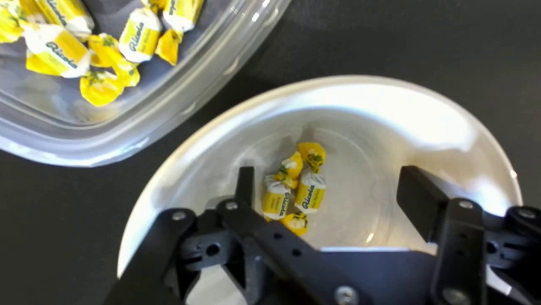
real distance the white bowl located at (422,123) to point (166,176) = 11 cm.
point (12,74) distance from point (439,258) = 18 cm.
depth reading for the white bowl located at (422,123) = 14 cm.
dist point (409,159) to point (193,284) = 12 cm.
direct distance point (293,132)–point (165,16) = 9 cm.
